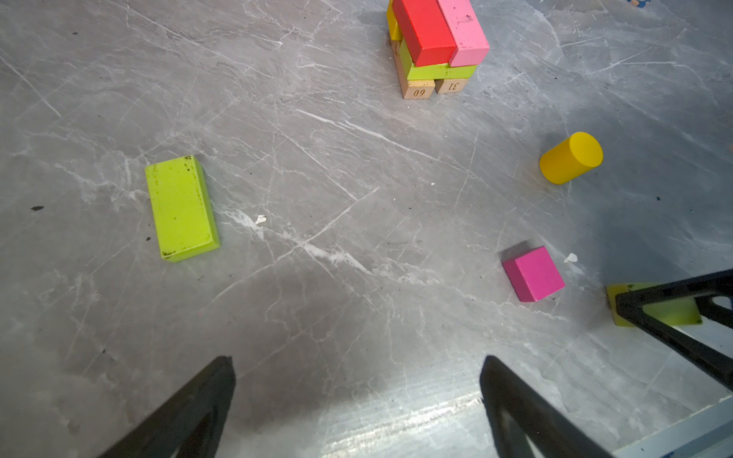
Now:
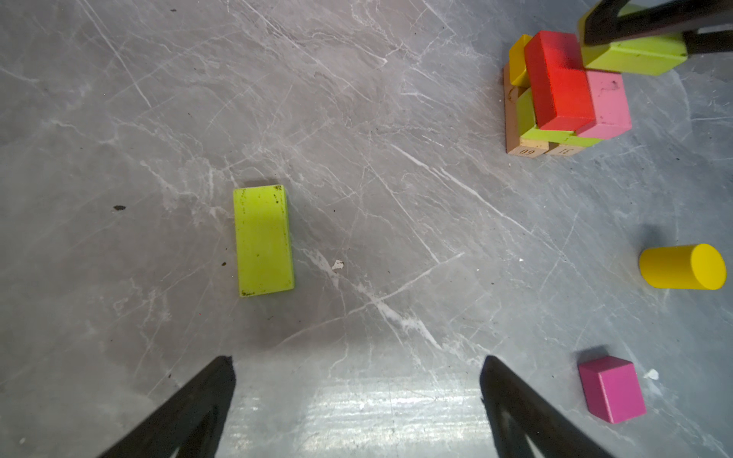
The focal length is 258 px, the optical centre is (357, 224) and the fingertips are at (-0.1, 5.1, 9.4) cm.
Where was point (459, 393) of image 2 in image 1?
[395, 310]
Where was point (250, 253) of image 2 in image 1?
[167, 218]
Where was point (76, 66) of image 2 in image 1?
out of view
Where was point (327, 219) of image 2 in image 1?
[244, 182]
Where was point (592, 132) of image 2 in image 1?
[460, 58]
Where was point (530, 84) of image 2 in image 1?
[402, 33]
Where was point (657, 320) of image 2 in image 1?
[566, 211]
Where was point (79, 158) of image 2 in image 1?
out of view
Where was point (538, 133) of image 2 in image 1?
[418, 71]
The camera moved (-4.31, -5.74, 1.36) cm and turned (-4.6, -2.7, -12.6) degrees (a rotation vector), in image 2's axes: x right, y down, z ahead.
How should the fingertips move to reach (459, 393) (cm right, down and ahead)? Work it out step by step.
Same point in image 1: (395, 310)
Lens distortion: small
Without the rotation = (395, 310) rotated by (4.6, 2.7, 12.6) degrees = (389, 296)
Disparity in y = 296 - 393 = -97 px
Pixels from centre = 296 - 224 = 72 px
Depth = (focal length × move down - pixels from centre × move ahead) / disparity = (258 × (-5.74) - 72 × 1.36) / (-97) = (-1480.92 - 97.92) / (-97) = -1578.84 / (-97) = 16.3 cm
Right of the camera ≈ 6.4 cm
Down from the camera ≈ 10.0 cm
Offset = (right, down, depth) - fingertips = (6.4, 10.0, 16.3) - (-0.1, 5.1, 9.4) = (6.5, 4.9, 6.9) cm
Between the fingers? no
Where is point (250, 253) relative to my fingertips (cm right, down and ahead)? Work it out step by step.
Same point in image 1: (167, 218)
Lens distortion: small
Without the rotation = (167, 218) rotated by (4.6, 2.7, 12.6) degrees = (191, 159)
Disparity in y = 159 - 253 = -94 px
Pixels from centre = 159 - 224 = -65 px
Depth = (focal length × move down - pixels from centre × move ahead) / disparity = (258 × (-5.74) - (-65) × 1.36) / (-94) = (-1480.92 - (-88.4)) / (-94) = -1392.52 / (-94) = 14.8 cm
Right of the camera = (x - centre x) × depth / focal length = (250 - 357) × 14.8 / 258 = -6.1 cm
Down from the camera = (y - centre y) × depth / focal length = (253 - 224) × 14.8 / 258 = 1.7 cm
Offset = (right, down, depth) - fingertips = (-6.1, 1.7, 14.8) - (-0.1, 5.1, 9.4) = (-6.0, -3.4, 5.4) cm
Between the fingers? no
